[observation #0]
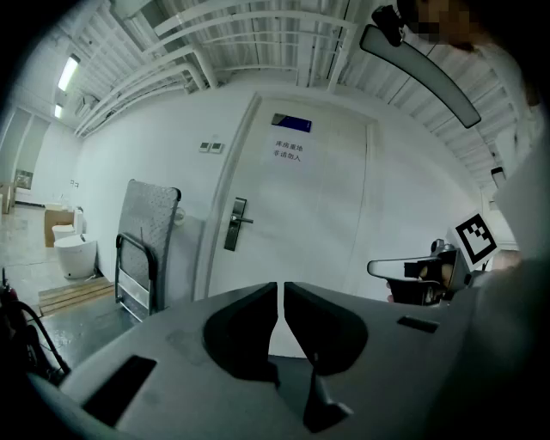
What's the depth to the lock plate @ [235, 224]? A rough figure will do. roughly 75 cm
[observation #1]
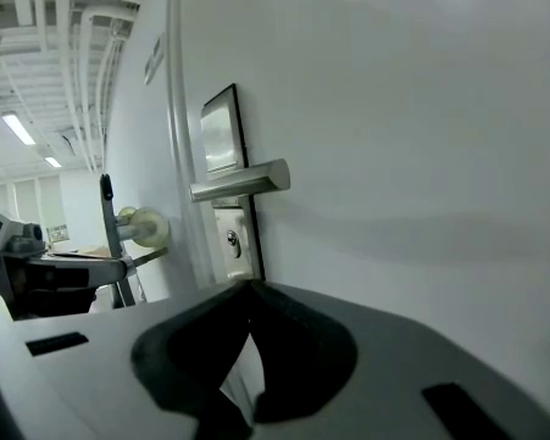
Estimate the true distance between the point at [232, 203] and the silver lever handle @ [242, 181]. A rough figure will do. roughly 10 cm
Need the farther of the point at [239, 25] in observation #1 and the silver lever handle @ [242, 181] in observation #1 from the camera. the point at [239, 25] in observation #1
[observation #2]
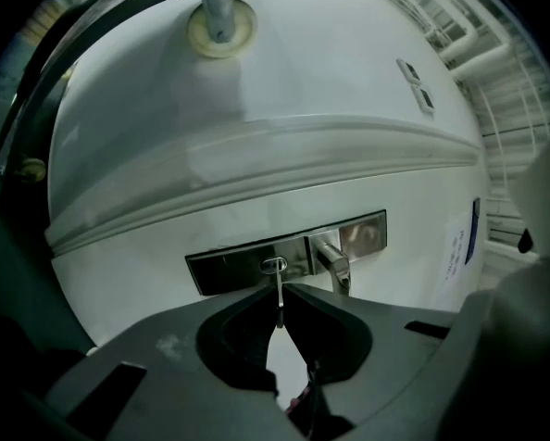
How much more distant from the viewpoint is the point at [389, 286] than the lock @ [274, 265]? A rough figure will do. roughly 5 cm
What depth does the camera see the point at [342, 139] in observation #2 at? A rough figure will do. roughly 19 cm
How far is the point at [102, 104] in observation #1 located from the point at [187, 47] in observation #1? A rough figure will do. roughly 216 cm
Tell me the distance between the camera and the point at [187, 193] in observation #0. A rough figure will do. roughly 80 cm
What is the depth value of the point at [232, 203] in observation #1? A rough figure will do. roughly 22 cm
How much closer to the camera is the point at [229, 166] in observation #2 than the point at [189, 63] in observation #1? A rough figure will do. 4 cm
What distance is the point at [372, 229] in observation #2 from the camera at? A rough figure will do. roughly 19 cm
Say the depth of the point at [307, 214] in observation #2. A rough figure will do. roughly 19 cm
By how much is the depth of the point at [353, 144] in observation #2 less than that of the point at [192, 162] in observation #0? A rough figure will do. 62 cm
